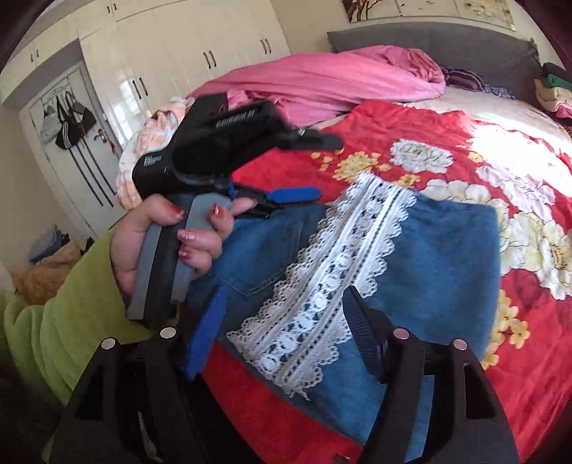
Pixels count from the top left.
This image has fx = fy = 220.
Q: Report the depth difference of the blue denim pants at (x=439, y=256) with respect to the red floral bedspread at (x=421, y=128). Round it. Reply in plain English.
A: That's about -25 cm.
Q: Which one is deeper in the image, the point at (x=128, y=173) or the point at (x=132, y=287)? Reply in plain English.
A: That's the point at (x=128, y=173).
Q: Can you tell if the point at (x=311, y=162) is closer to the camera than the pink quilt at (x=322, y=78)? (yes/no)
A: yes
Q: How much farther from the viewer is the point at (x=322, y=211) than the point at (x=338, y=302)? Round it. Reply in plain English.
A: I'd say 8 cm.
